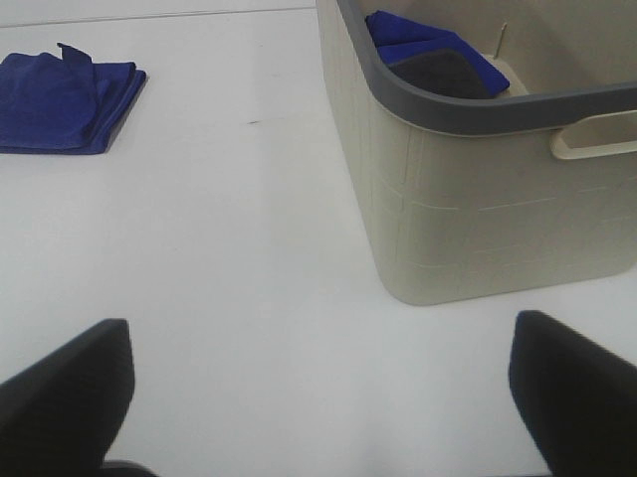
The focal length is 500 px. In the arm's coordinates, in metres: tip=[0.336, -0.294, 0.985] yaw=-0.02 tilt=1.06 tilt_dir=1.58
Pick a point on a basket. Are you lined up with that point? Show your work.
Basket: at (478, 230)
Where the gripper would land if lowered straight down: below the picture
Error right in the picture ≈ 0.098 m
Error up in the picture ≈ 0.143 m
Picture right, in the arm's axes = (cos(yaw), sin(yaw)) = (cos(-0.02), sin(-0.02)) = (1.000, -0.020)
Picture up, in the arm's axes = (-sin(yaw), cos(yaw)) = (0.020, 1.000)
Move = error right × picture right + error up × picture up = 0.098 × (1.000, -0.020) + 0.143 × (0.020, 1.000) = (0.101, 0.141) m
Goal = tip + move = (0.336, -0.294) + (0.101, 0.141) = (0.437, -0.153) m
Length of the move = √(0.101² + 0.141²) = 0.173 m
Lined up (within 0.02 m)? 0.173 ≥ 0.02, so no
